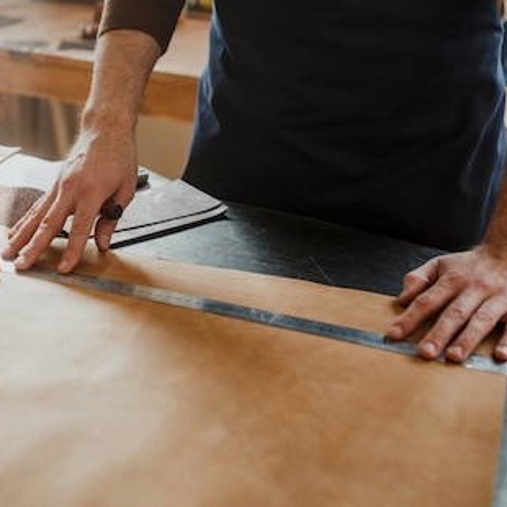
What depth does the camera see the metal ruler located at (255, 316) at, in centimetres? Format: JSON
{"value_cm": 140.4}
